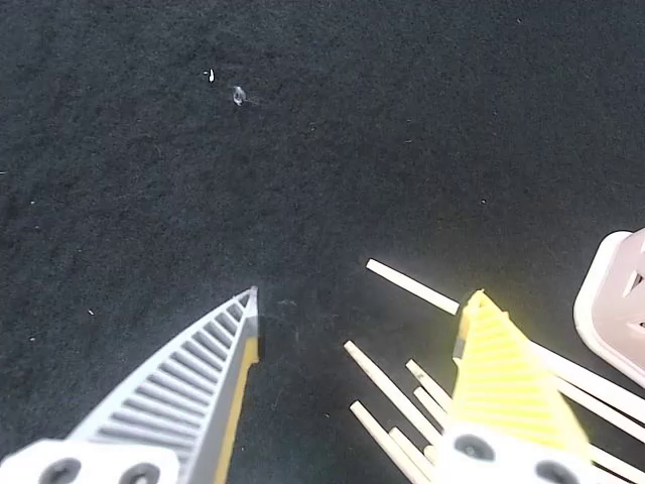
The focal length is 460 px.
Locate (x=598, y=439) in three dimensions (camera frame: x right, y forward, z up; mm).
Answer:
(129, 205, -91)

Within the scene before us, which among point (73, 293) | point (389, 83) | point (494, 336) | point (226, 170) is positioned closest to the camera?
point (494, 336)

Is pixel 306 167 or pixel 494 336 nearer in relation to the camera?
pixel 494 336

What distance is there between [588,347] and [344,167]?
5.73 inches

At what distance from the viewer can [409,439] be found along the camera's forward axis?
0.188 metres

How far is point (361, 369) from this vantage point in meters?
0.195

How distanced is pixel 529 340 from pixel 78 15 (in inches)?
10.48

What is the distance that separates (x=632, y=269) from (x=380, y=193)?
12.0 cm

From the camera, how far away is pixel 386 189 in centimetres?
22.5

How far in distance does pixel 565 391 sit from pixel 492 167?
4.47 inches

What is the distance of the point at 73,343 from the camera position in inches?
7.04

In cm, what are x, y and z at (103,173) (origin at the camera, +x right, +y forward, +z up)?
(-9.1, 20.2, 2.7)

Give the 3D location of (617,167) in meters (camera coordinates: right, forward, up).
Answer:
(0.173, 0.260, 0.038)

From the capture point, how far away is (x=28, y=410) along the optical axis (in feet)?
0.554

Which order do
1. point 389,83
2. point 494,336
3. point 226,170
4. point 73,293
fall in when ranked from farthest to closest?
1. point 389,83
2. point 226,170
3. point 73,293
4. point 494,336

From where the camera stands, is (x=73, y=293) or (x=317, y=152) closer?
(x=73, y=293)

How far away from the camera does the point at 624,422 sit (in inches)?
8.24

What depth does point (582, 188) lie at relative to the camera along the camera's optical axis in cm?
25.0

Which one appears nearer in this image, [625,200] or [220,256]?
[220,256]

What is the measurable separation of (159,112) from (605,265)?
9.13 inches

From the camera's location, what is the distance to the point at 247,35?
0.781ft

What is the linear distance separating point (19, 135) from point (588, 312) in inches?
10.83

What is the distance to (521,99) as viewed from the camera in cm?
26.2
